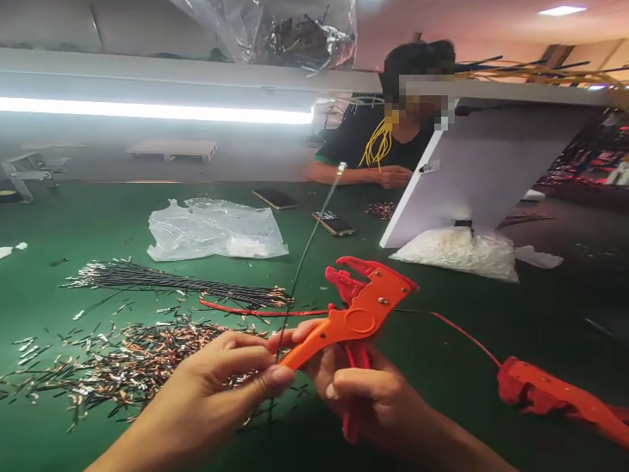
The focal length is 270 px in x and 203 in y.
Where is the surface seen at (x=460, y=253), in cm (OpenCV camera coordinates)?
(24.0, 3.9, 50.3)

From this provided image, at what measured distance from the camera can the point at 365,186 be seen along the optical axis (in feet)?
3.189

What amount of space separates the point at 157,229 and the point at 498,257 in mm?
600

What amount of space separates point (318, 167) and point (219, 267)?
682 millimetres

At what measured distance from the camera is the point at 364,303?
0.230 metres

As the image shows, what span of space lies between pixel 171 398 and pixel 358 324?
14.4 centimetres

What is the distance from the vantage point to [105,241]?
0.476 meters

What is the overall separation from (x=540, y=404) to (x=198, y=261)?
485 mm

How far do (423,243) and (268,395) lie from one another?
445 millimetres

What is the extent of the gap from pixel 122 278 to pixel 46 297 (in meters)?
0.101

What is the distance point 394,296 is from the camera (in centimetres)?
23.3

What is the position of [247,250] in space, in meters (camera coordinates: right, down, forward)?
(-0.122, 0.035, 0.477)

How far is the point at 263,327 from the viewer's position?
13.71 inches

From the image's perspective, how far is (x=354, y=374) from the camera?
20.1cm

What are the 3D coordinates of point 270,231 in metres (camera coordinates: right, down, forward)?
(-0.097, -0.014, 0.578)

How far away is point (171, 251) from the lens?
1.464 ft

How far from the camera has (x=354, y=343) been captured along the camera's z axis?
0.726 ft

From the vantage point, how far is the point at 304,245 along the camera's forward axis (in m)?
0.555
